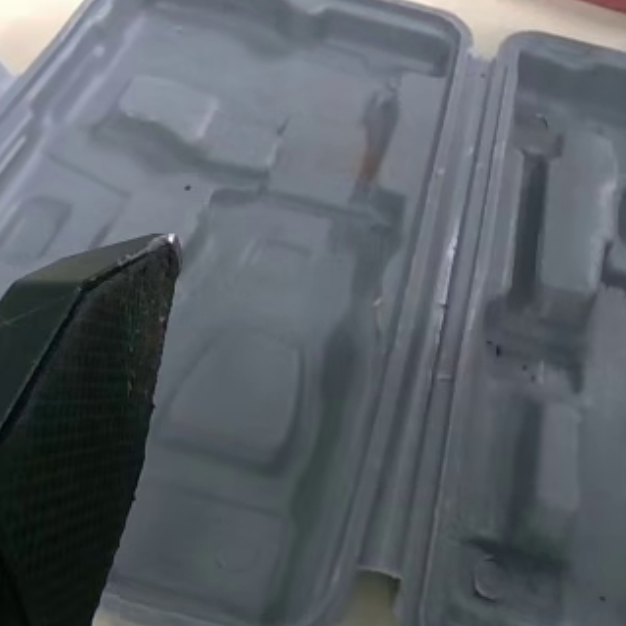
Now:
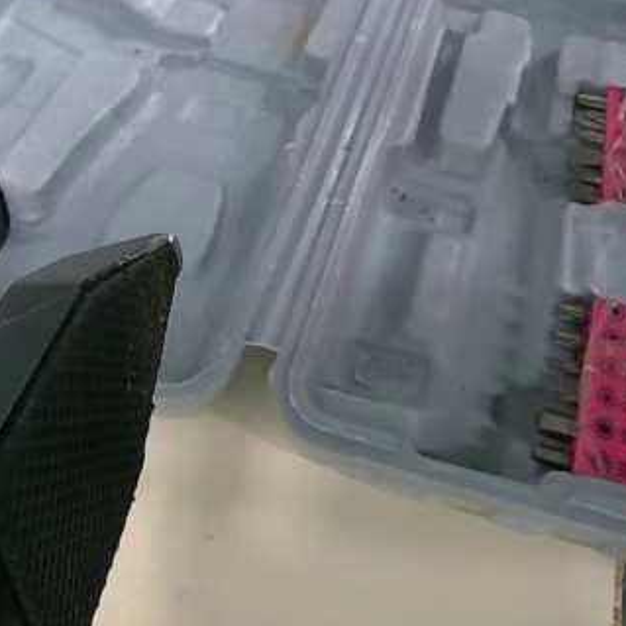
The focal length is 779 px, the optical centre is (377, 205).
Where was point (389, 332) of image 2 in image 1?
[512, 531]
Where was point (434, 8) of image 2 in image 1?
[511, 130]
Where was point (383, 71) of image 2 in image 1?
[469, 207]
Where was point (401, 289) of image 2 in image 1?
[518, 473]
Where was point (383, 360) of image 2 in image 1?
[510, 568]
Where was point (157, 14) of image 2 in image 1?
[211, 146]
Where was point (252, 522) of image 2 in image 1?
out of view
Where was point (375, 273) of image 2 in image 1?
[486, 454]
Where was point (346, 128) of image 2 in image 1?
[437, 279]
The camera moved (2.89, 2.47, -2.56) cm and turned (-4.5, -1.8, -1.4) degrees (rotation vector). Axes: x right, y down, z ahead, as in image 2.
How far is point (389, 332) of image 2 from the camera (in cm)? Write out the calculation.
Same point in image 1: (512, 531)
Lens distortion: small
Corrected for the turn = (512, 531) rotated by (4.5, 1.8, 1.4) degrees = (526, 466)
Parallax in x = 526 − 389 = 137 px
Pixels from centre = 526 − 377 = 149 px
Depth = (focal length × move right − pixels from centre × move ahead) / parallax = (779 × 2.89 − 149 × (-2.56)) / 137 = (2251.31 − (-381.44)) / 137 = 2632.75 / 137 = 19.2 cm
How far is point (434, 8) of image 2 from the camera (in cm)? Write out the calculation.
Same point in image 1: (511, 130)
Lens distortion: small
Corrected for the turn = (511, 130) rotated by (4.5, 1.8, 1.4) degrees = (541, 71)
Parallax in x = 541 − 434 = 107 px
Pixels from centre = 541 − 377 = 164 px
Depth = (focal length × move right − pixels from centre × move ahead) / parallax = (779 × 2.89 − 164 × (-2.56)) / 107 = (2251.31 − (-419.84)) / 107 = 2671.15 / 107 = 25.0 cm
